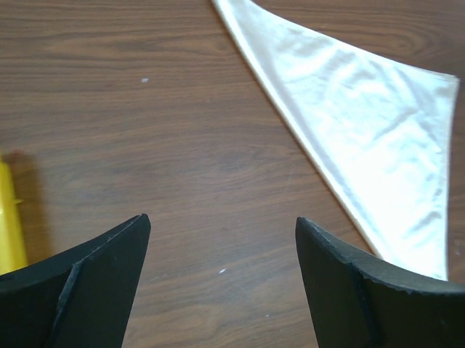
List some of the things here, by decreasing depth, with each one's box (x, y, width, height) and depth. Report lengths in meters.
- white cloth: [212, 0, 246, 280]; 0.470 m
- yellow plastic object: [0, 154, 27, 121]; 0.266 m

